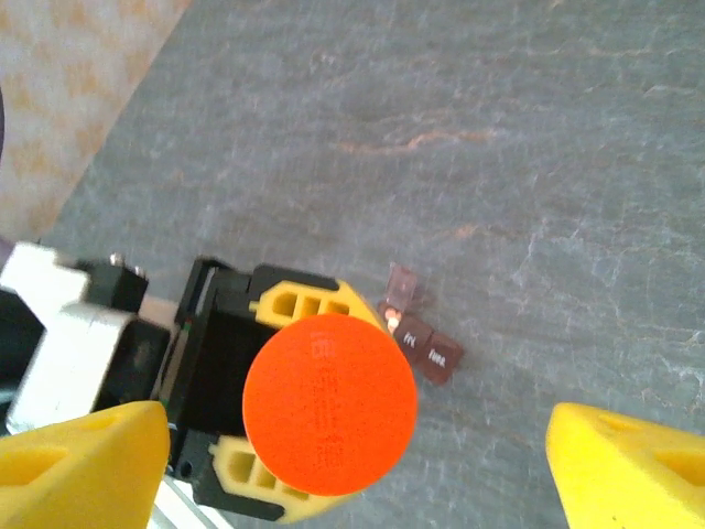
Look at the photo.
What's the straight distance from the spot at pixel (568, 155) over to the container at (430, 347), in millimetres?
216mm

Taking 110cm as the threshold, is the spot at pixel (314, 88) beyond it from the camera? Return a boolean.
False

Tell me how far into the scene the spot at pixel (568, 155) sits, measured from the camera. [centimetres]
39cm

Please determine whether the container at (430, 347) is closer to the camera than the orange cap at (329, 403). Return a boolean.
False

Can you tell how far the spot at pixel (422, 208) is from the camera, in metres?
0.43m

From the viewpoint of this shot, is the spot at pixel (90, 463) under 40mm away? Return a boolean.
False

